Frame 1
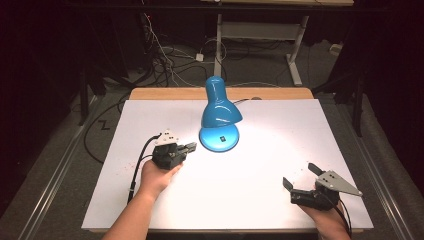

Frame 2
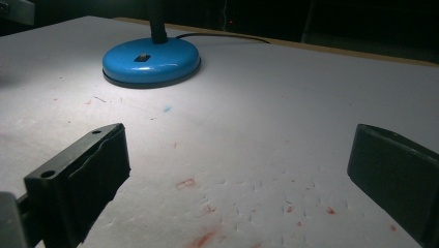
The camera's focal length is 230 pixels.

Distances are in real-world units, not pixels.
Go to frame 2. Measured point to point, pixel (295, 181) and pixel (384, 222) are 59 mm apart.
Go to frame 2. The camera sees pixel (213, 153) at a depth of 192 mm.
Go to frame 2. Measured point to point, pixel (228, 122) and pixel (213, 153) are 46 mm apart.
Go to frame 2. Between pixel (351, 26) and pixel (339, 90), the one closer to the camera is pixel (339, 90).
